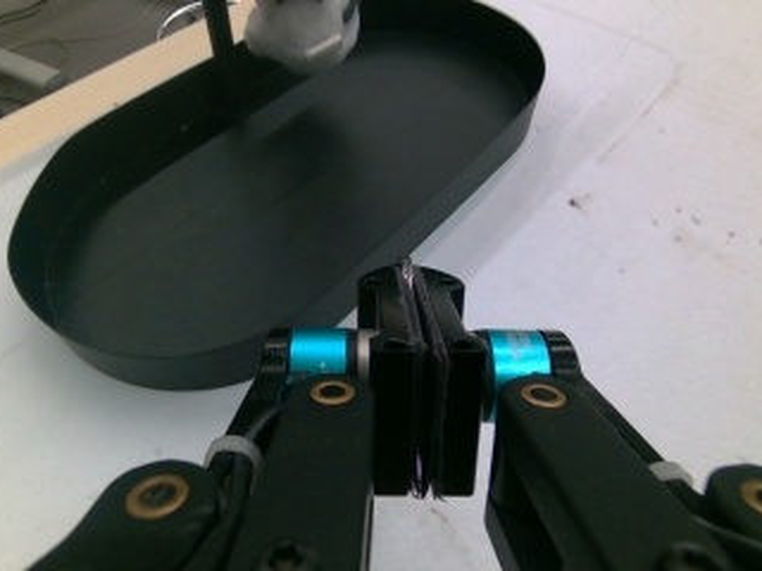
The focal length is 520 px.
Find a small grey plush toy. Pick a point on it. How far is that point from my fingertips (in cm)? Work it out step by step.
Where the fingertips would meet: pixel (402, 314), depth ≈ 11.2 cm
Small grey plush toy: pixel (301, 29), depth ≈ 24.5 cm
Ahead = object depth - fingertip depth = 24.5 - 11.2 = 13.3 cm
Right of the fingertips ≈ -3.5 cm
Down from the fingertips ≈ -12.8 cm
Total distance = √(ahead² + right² + down²) = √(13.3² + (-3.5)² + (-12.8)²) = 18.8 cm
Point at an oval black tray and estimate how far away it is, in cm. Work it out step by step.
Location: (258, 184)
Edge pixels: (51, 325), (523, 29)
Size in the image = √((523 - 51)² + (325 - 29)²) = 557 px
True size ≈ 29.3 cm
Distance from the camera = focal length × true size / size in the image = 520 × 29.3 / 557 = 27.4 cm
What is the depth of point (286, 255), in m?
0.238
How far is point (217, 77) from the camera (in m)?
0.282
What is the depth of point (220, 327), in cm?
21.5
